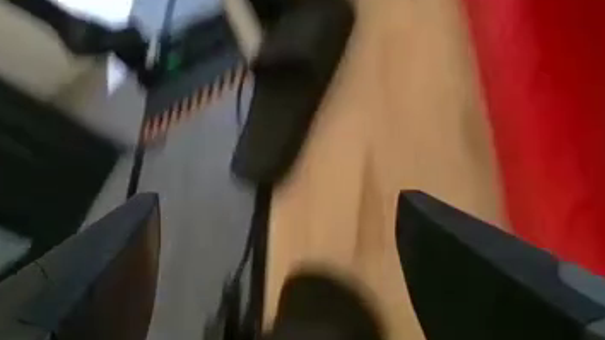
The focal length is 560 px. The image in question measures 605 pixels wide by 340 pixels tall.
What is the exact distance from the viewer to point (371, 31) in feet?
1.927

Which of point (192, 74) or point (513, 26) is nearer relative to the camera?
point (513, 26)

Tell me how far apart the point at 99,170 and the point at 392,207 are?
7.324 ft

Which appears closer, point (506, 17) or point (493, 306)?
point (493, 306)

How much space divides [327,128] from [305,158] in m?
0.037

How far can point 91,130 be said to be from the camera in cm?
244.3

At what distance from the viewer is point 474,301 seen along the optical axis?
0.084 m

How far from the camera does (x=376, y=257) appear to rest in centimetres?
48.0

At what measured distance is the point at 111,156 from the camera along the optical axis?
2521 mm

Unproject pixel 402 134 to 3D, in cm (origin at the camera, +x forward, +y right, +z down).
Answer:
(51.2, 8.8, -3.3)

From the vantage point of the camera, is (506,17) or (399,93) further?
(399,93)

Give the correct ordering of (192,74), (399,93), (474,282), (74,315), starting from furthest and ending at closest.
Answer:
(192,74) → (399,93) → (474,282) → (74,315)

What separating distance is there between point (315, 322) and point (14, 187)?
2.117 meters

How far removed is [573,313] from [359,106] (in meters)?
0.498

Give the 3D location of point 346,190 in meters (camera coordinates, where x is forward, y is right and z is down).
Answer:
(0.527, 0.038, 0.018)

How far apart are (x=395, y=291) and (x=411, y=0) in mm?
293

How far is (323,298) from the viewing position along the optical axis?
1.582 feet

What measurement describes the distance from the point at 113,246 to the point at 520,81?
0.211 metres

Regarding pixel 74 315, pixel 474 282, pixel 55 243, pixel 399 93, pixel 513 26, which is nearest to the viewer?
pixel 74 315

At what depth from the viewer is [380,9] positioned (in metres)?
0.592

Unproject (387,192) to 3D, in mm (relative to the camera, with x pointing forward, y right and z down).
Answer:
(499, 71, 18)

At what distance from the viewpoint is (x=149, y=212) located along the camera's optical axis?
93 mm

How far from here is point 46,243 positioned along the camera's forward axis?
230.1 cm
